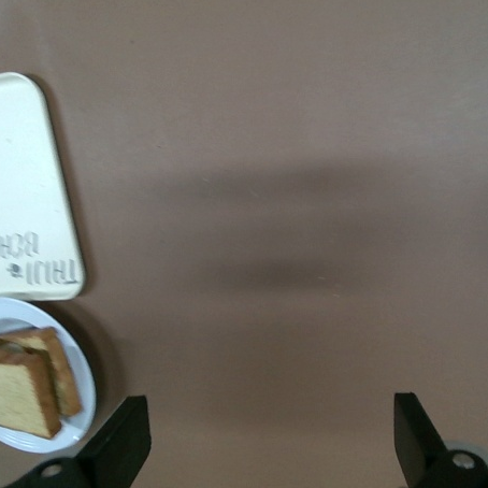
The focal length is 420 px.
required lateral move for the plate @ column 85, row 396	Left
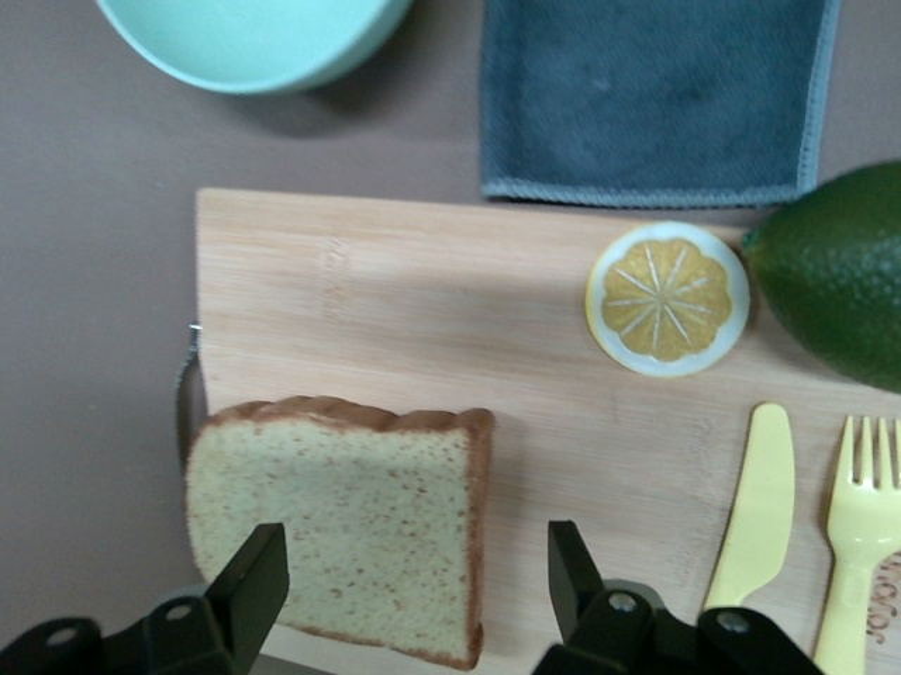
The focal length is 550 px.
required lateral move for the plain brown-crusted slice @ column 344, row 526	Left
